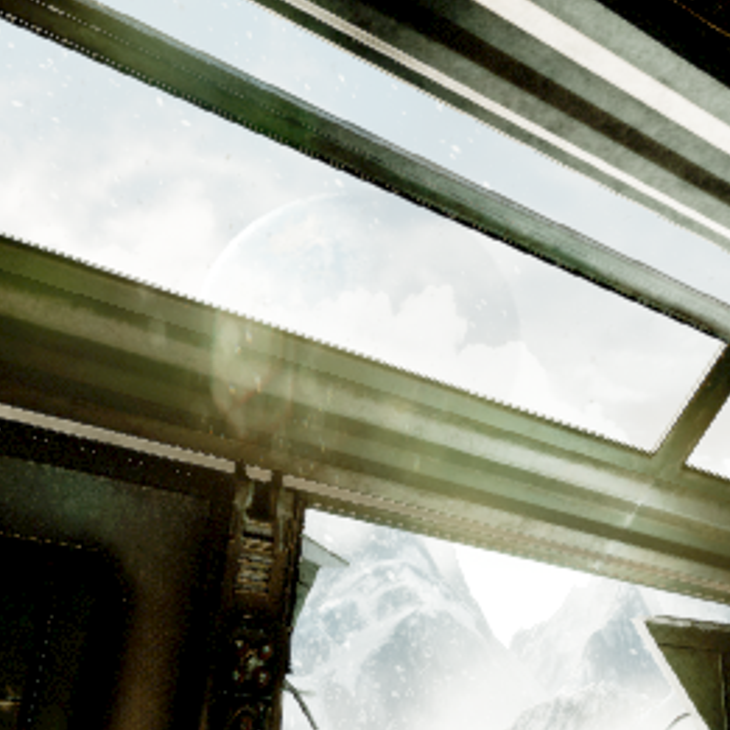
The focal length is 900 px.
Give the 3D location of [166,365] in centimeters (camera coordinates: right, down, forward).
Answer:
(-66, 0, 297)

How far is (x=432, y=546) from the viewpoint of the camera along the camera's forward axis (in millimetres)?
76012

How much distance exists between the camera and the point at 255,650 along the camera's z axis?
2.92 metres

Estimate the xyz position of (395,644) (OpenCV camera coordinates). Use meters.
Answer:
(1.80, 16.33, 52.46)

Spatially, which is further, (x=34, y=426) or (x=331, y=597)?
(x=331, y=597)

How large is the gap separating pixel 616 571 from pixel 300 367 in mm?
2019

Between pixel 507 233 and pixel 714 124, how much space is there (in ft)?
2.65

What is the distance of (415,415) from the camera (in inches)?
134

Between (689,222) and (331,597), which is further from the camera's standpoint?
(331,597)

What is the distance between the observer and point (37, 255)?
2.67 m

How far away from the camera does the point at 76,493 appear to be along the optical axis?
116 inches

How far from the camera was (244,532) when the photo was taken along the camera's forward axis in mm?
3103

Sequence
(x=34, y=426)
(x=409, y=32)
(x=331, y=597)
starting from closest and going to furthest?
(x=409, y=32) < (x=34, y=426) < (x=331, y=597)

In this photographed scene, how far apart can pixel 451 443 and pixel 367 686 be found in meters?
49.7

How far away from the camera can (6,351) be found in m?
2.77

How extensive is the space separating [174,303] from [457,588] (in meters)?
75.0

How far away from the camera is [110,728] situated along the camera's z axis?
2.81 meters

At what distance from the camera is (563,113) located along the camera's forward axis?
102 inches

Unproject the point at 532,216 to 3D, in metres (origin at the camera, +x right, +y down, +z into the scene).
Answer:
(0.58, -0.52, 3.11)

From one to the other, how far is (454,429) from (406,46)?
5.19 feet

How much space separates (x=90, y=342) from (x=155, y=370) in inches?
9.1

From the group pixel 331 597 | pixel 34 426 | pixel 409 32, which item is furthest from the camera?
pixel 331 597
